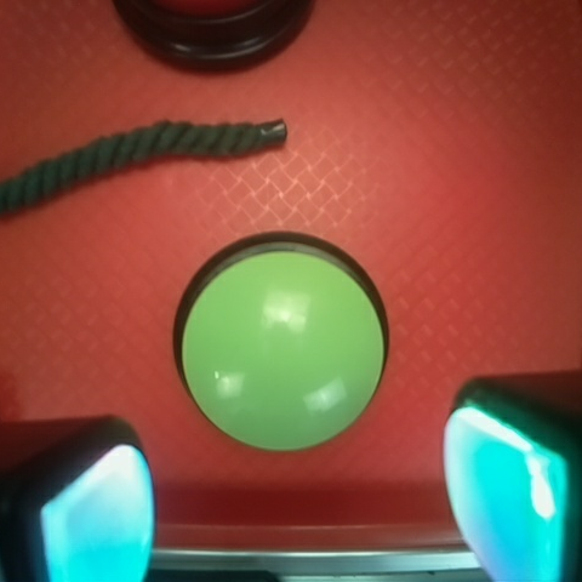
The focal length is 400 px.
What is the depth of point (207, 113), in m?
0.165
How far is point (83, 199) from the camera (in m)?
0.163
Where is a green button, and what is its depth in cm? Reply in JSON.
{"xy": [283, 348], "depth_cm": 13.8}
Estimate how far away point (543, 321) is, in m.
0.178
